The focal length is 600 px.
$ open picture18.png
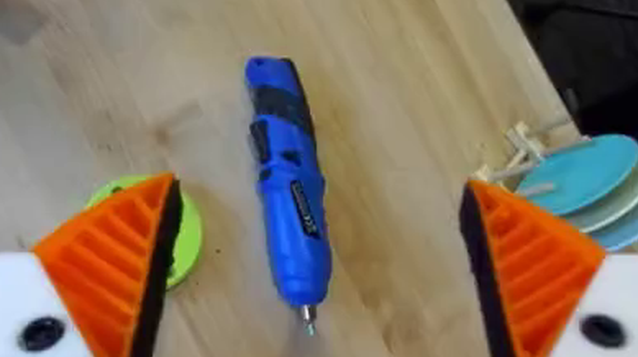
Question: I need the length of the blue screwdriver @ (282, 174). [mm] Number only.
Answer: 205

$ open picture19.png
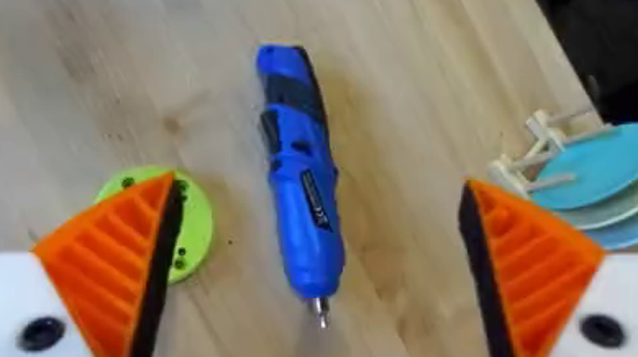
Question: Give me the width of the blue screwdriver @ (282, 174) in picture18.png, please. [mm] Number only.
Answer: 52

